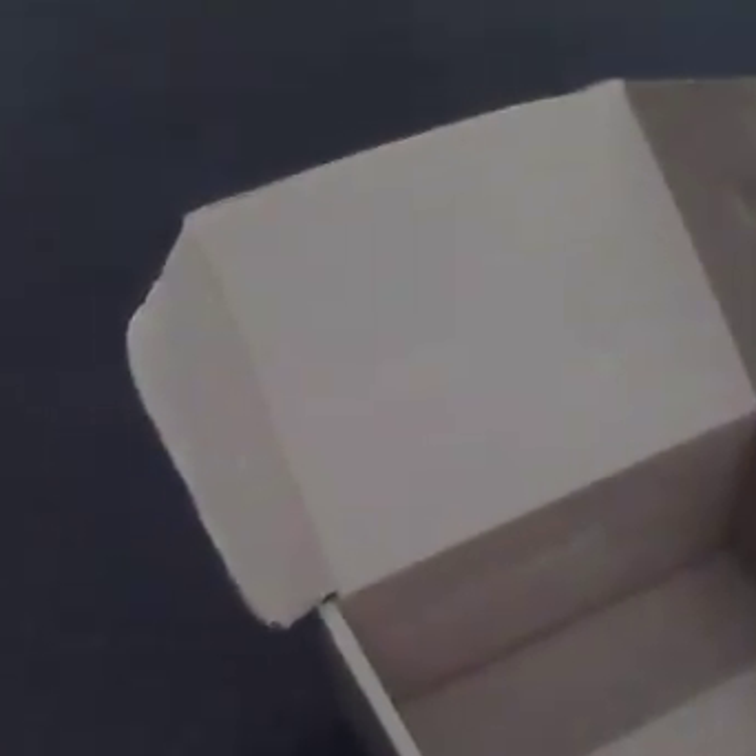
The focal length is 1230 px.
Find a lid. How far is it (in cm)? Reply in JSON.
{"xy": [405, 345], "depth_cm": 37.5}
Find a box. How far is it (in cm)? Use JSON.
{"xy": [454, 370], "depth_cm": 37.9}
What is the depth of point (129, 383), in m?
0.54
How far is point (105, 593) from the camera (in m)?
0.48
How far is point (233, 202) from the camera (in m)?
0.36
